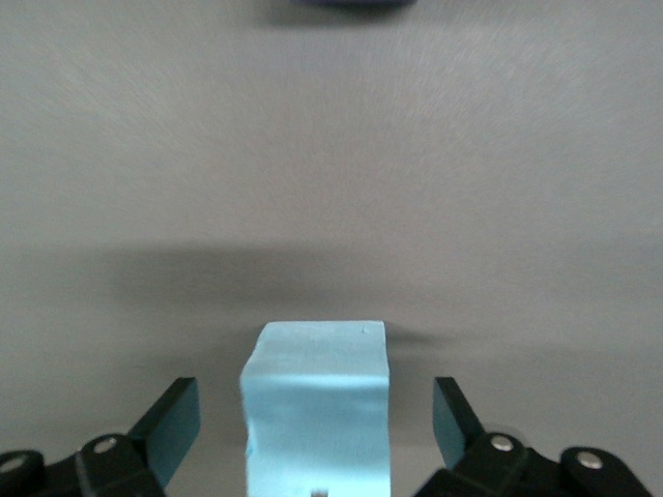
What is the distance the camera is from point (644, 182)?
0.199 meters

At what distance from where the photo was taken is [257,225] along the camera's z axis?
0.207 m

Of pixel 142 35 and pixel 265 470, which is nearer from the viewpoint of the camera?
pixel 265 470

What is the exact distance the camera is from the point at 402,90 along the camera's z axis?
0.635ft

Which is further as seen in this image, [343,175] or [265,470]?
[343,175]

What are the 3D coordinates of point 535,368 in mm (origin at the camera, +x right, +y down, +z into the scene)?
(110, 65, 219)

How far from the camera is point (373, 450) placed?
0.152 m

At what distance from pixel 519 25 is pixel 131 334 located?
0.833 ft

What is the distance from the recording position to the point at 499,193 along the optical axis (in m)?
0.202

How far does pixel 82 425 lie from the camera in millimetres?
232

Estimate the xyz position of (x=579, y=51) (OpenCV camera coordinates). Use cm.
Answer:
(11.7, -9.5, 18.8)

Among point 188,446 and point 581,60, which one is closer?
point 188,446

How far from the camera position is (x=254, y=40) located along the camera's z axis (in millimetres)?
191

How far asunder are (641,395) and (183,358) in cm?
25.5

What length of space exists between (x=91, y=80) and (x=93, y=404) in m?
0.177

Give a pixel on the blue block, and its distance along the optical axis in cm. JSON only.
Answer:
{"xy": [317, 399], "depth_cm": 14.9}

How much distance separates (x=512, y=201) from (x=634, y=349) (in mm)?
108

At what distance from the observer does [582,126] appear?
195 mm
